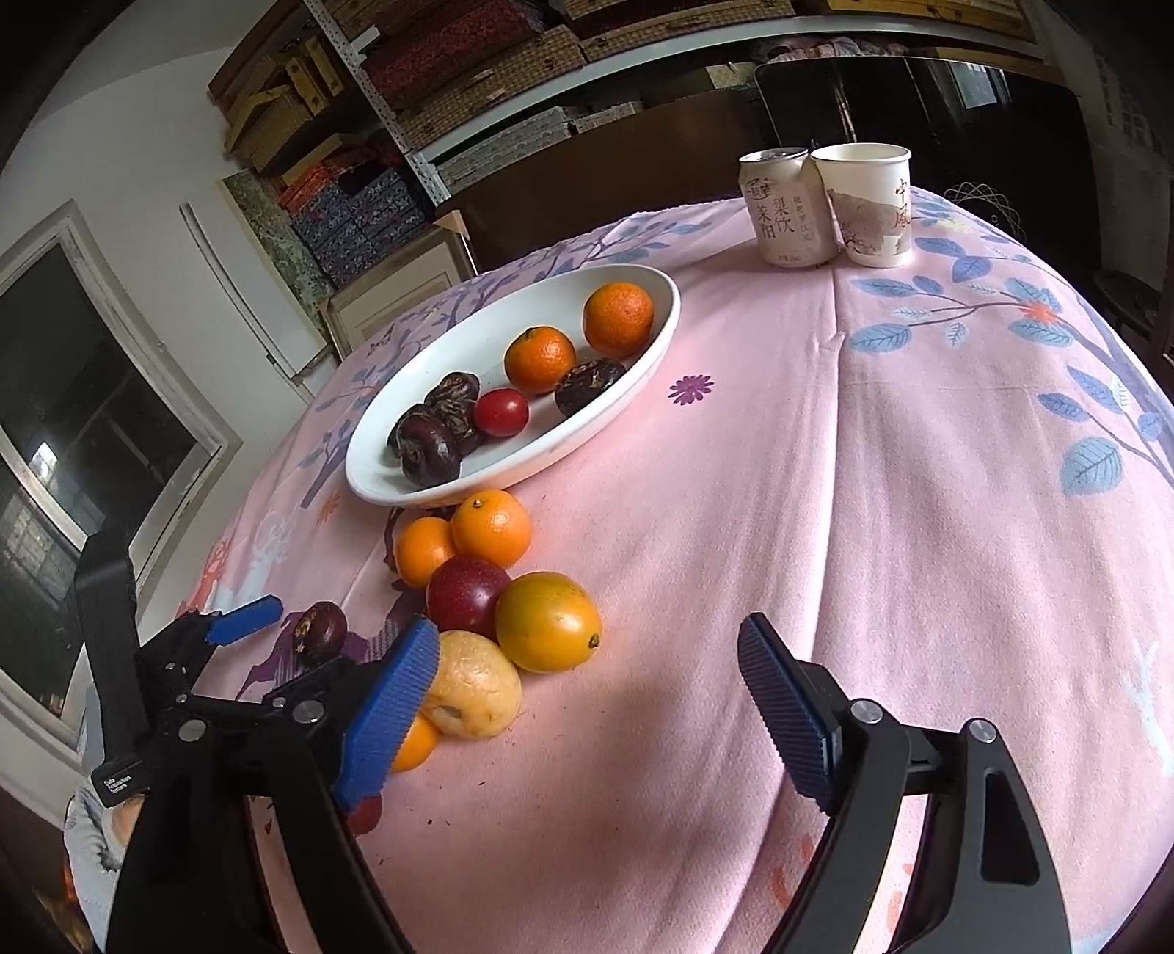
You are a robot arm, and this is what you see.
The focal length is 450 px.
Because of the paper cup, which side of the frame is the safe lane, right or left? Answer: left
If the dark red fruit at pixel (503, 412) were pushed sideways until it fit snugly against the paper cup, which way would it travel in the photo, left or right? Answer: right
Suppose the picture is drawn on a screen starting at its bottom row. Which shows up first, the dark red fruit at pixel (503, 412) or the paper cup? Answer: the dark red fruit
